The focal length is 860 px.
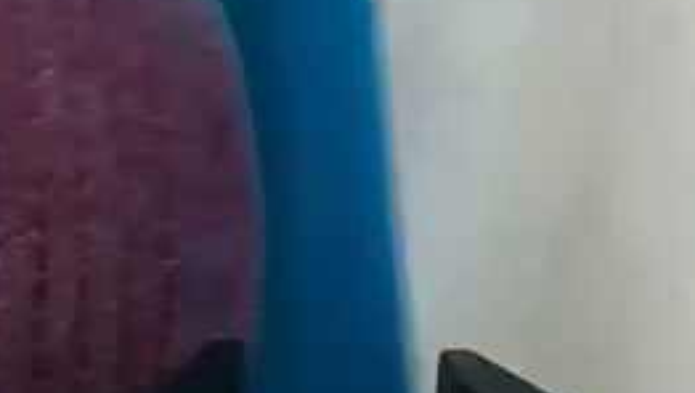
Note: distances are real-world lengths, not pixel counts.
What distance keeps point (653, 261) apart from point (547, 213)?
0.073 feet

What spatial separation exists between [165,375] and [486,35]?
90mm

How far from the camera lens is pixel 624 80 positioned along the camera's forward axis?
16.4 cm

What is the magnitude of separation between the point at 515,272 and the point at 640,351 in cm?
2.8

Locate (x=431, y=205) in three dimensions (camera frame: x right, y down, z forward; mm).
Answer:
(14, 2, 153)

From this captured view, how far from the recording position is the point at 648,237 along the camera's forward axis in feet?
0.531

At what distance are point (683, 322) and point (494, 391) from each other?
83 mm

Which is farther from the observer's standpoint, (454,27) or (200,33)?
(454,27)

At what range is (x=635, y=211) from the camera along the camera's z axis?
0.531 feet

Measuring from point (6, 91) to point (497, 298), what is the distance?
0.307 feet

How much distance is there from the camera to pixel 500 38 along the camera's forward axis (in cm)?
15.9

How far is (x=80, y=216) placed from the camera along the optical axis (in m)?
0.094

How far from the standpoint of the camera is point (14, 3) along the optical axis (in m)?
0.095

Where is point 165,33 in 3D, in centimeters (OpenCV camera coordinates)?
(-2.2, -2.0, 10.4)

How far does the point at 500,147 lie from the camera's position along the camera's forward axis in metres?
0.157

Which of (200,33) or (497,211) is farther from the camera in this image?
(497,211)

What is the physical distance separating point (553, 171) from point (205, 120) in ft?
0.253

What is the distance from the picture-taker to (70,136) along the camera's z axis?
9.4cm

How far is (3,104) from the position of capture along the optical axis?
0.298 ft

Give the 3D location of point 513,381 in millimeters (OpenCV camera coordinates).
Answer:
(18, 21, 96)

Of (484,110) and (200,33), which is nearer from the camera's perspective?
(200,33)
